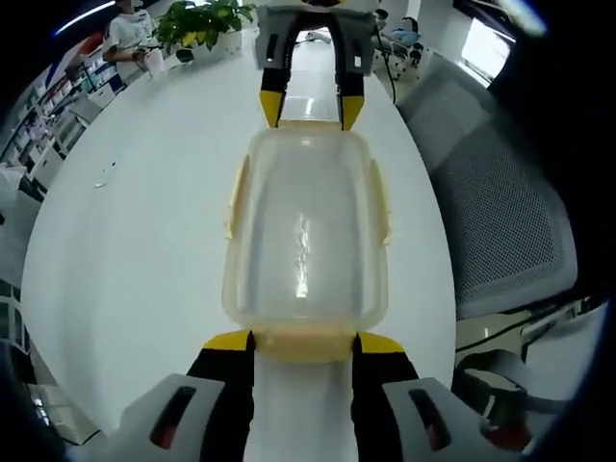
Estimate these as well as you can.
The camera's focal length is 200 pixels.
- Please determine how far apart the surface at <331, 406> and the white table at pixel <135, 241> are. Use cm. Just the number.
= 30.3
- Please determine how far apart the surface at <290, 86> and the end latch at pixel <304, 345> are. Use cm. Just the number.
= 47.0
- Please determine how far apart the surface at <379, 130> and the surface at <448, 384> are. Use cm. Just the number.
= 39.2
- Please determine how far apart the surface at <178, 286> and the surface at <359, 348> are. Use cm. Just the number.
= 19.0
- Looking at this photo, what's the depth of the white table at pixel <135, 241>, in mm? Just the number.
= 203
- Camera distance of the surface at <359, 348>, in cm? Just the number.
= 8.8
